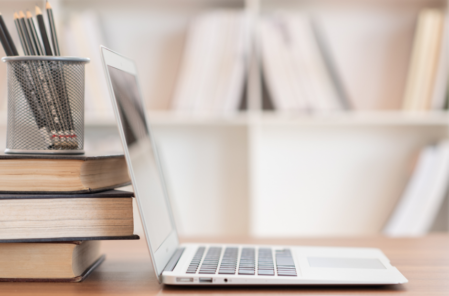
- Please report the distance between the lens and the laptop keyboard. In m, please. Round it. Digits only.
= 0.60
- Please report the distance between the lens and the laptop screen. In m, please. Round it. Digits only.
= 0.62
- Please report the distance between the lens and the surface at (x=26, y=176). In m, please. Round it. Digits only.
= 0.59
